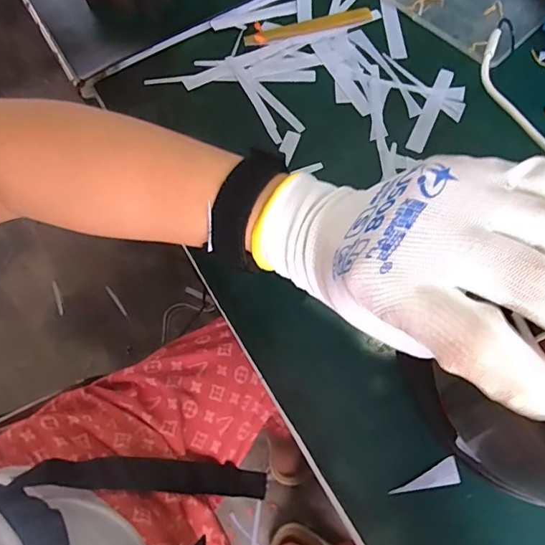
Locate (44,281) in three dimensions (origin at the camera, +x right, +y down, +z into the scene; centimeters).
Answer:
(-60.1, 2.1, 124.1)

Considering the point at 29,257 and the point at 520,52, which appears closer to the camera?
the point at 520,52

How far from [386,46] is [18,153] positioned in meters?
0.35

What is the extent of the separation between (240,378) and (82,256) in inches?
33.54

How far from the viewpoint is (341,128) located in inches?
16.15

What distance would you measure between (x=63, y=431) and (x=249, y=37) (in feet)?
1.44

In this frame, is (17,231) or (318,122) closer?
(318,122)

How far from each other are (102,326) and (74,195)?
1.01 m

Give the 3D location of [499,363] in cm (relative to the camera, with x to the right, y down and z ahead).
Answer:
(7.0, 2.8, 14.2)

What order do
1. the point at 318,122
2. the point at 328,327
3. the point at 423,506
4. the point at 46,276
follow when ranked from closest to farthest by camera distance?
the point at 423,506
the point at 328,327
the point at 318,122
the point at 46,276

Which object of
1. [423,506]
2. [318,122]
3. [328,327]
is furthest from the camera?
[318,122]

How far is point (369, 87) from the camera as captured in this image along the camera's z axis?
1.391 ft

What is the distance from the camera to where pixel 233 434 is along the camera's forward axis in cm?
57.0

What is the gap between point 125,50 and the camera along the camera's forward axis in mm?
439

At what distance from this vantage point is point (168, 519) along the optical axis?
455 mm

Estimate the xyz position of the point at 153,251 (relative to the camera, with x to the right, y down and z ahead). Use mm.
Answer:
(-320, -59, 1250)

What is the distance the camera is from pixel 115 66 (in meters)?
0.44

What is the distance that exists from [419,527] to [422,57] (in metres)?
0.40

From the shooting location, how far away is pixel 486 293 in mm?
156

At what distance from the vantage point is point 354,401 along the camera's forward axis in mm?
332

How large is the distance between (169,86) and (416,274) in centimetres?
37.2

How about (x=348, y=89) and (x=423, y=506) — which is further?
(x=348, y=89)

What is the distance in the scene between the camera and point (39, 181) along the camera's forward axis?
0.872ft
